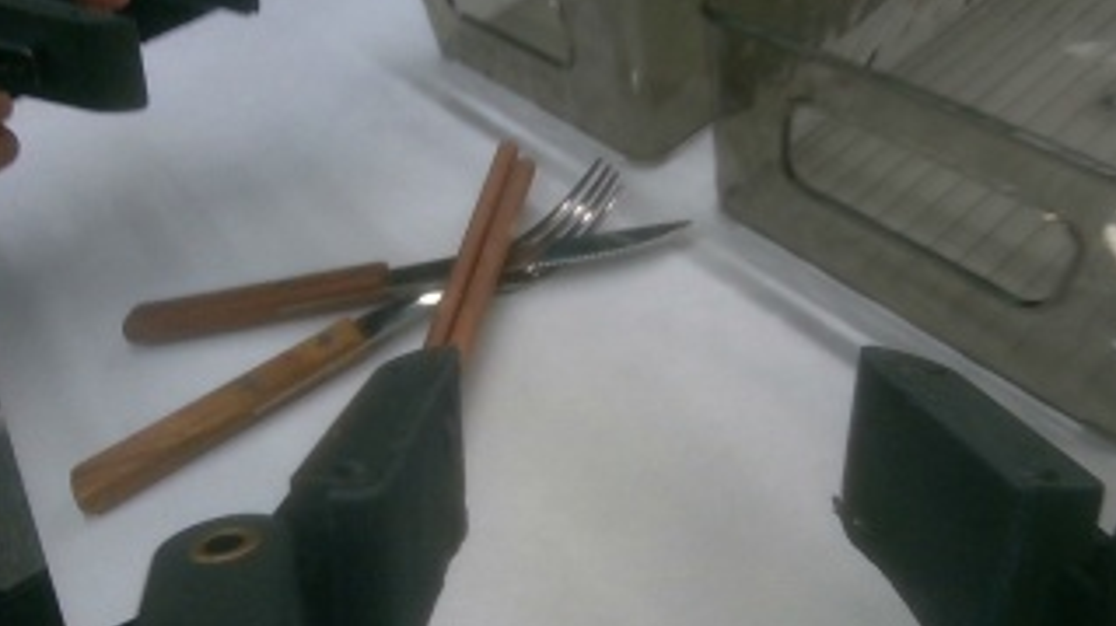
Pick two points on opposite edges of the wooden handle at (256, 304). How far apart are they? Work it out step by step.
Physical size ~ 9.6 cm
Opposite edges: (123, 328), (385, 282)
Size in pixels = sqrt((385 - 123)**2 + (328 - 282)**2) = 266 px
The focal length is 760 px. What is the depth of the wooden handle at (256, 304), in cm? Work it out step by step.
Depth = focal length * physical size / size in pixels = 760 * 9.6 / 266 = 27.4 cm
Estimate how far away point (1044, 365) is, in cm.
19.6
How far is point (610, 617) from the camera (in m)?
0.191
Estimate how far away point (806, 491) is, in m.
0.203
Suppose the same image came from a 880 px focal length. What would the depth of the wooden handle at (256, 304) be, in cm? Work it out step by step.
Depth = focal length * physical size / size in pixels = 880 * 9.6 / 266 = 31.8 cm
